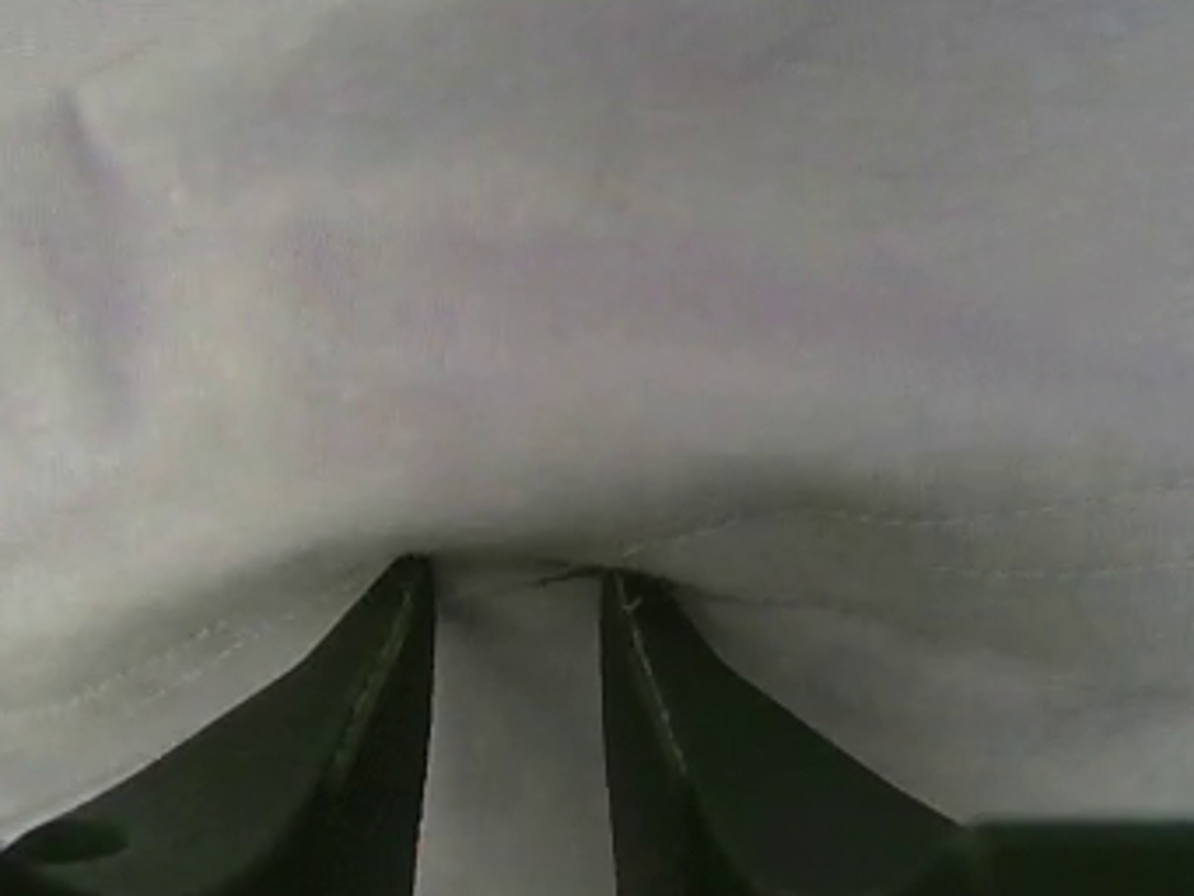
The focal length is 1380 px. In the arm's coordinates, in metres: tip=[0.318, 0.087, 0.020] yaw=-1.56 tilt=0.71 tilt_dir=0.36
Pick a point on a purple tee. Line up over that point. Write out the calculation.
Purple tee: at (456, 82)
Where the gripper would land: (515, 585)
Gap right in the picture ≈ -0.006 m
Gap up in the picture ≈ 0.053 m
Picture right, in the arm's axes = (cos(yaw), sin(yaw)) = (cos(-1.56), sin(-1.56)) = (0.011, -1.000)
Picture up, in the arm's axes = (-sin(yaw), cos(yaw)) = (1.000, 0.011)
Move = gap right × picture right + gap up × picture up = -0.006 × (0.011, -1.000) + 0.053 × (1.000, 0.011) = (0.053, 0.007) m
Target = tip + move = (0.318, 0.087) + (0.053, 0.007) = (0.371, 0.094) m
Distance to move = √(0.053² + 0.007²) = 0.053 m
Already lined up (within 0.02 m)? 0.053 ≥ 0.02, so no
